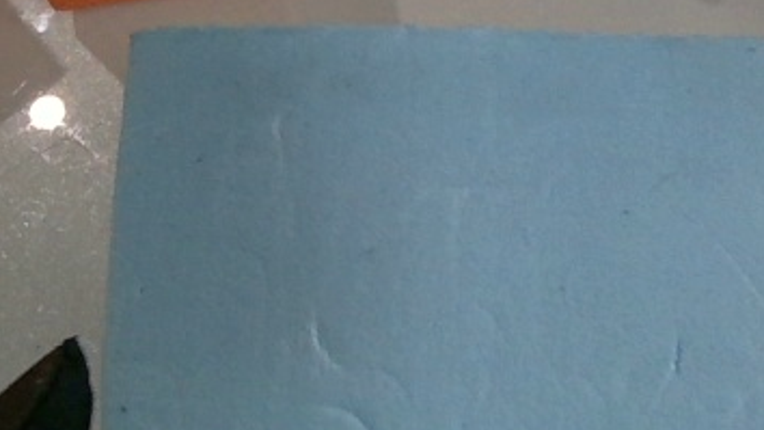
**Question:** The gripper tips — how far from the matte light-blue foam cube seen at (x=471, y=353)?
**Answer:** 34 millimetres

